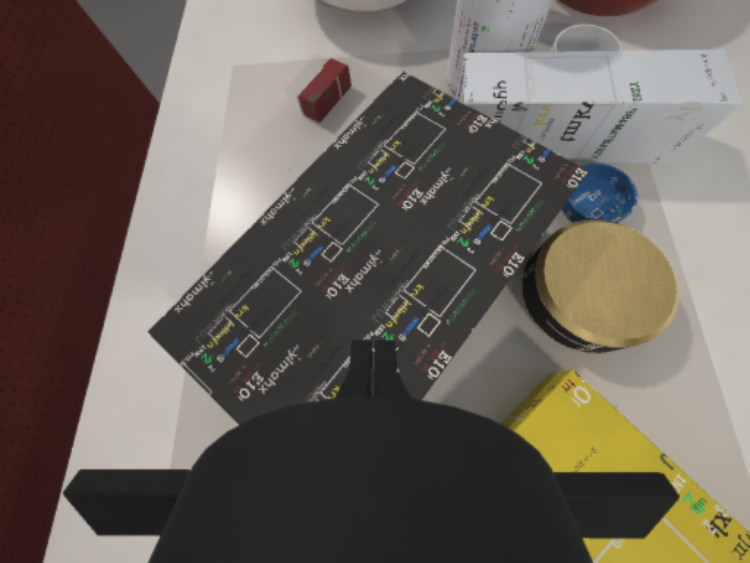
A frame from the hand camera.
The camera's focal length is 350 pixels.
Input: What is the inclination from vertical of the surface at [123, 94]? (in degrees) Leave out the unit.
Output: 0
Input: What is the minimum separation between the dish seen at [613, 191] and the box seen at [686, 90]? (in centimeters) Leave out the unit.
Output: 1.2
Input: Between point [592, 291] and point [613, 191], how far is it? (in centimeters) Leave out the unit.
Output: 10.6
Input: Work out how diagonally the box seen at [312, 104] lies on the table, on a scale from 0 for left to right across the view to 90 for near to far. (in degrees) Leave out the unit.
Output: 56
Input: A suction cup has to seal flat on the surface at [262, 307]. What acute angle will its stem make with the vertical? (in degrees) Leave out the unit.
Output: 0
